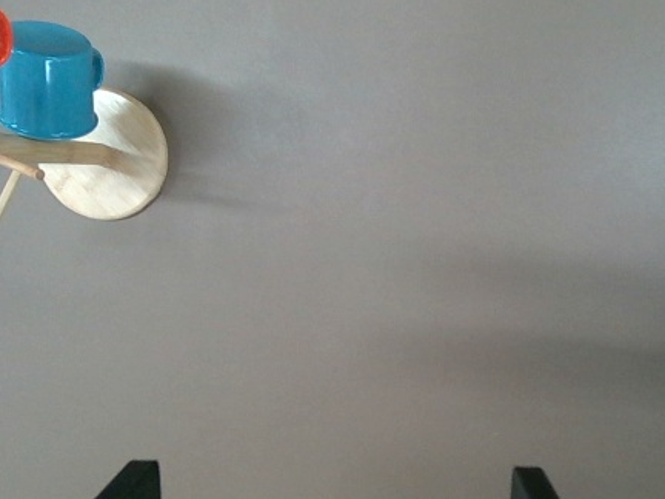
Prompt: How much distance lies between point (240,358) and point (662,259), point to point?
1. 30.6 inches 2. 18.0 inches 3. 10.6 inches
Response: 2

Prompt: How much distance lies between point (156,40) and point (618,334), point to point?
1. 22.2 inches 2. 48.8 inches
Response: 1

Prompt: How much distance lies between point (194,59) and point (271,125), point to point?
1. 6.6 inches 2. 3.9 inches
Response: 2

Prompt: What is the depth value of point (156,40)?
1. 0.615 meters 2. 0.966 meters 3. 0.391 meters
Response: 1

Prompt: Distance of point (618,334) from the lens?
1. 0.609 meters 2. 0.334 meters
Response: 1

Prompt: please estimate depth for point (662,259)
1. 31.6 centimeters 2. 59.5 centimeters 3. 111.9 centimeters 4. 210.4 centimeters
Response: 2

